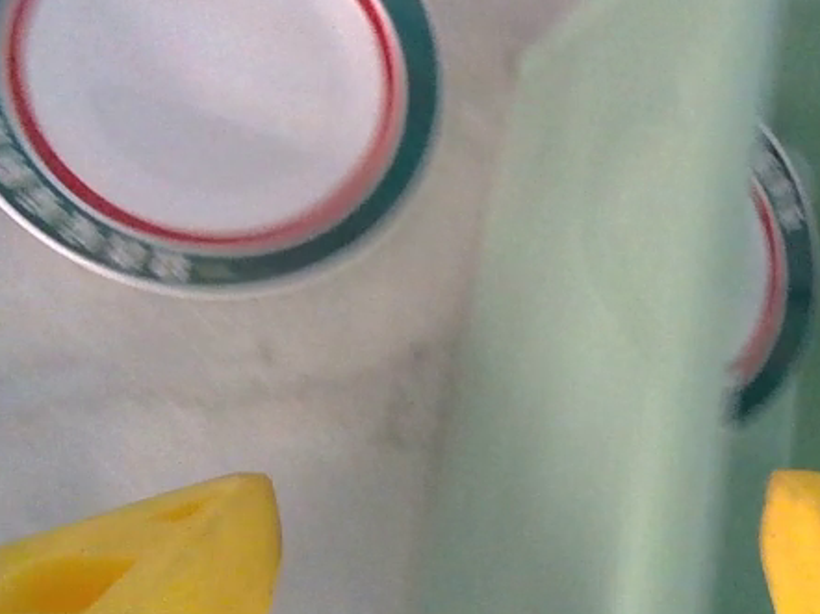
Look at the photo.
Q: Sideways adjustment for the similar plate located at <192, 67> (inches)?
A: 5.0 in left
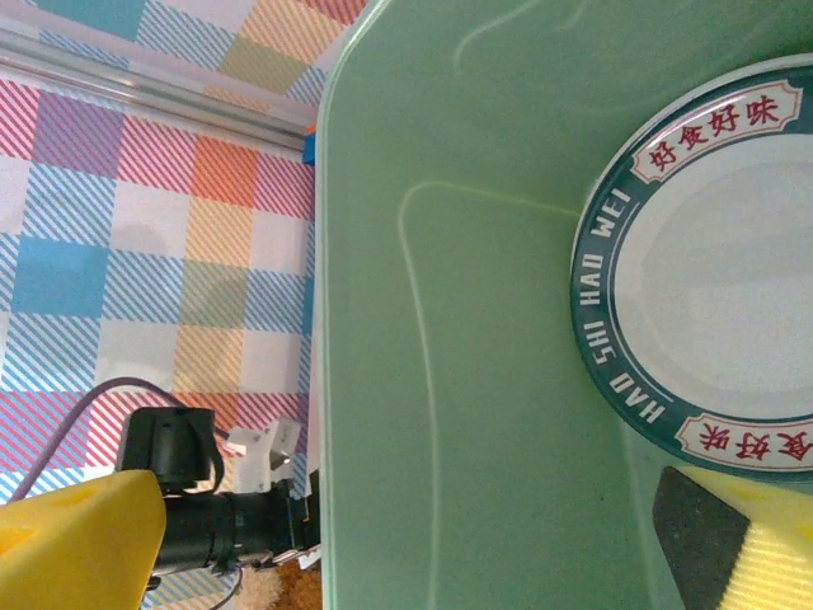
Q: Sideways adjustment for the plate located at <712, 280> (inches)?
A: 6.1 in right
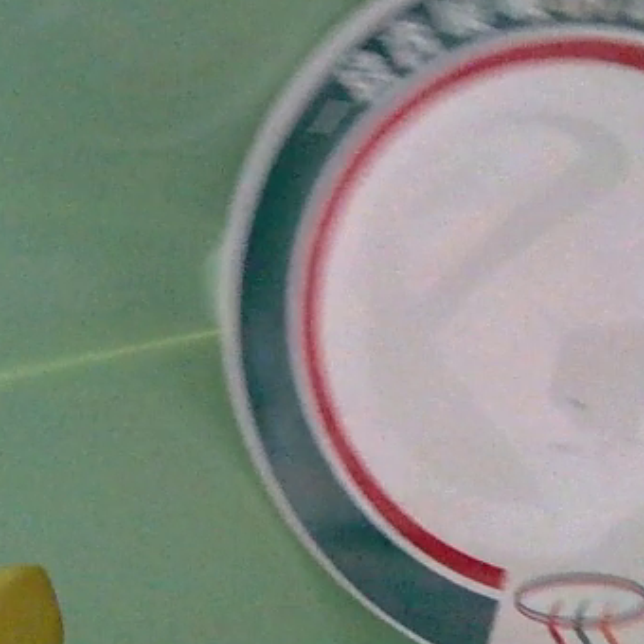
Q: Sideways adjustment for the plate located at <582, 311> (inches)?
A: 1.6 in right
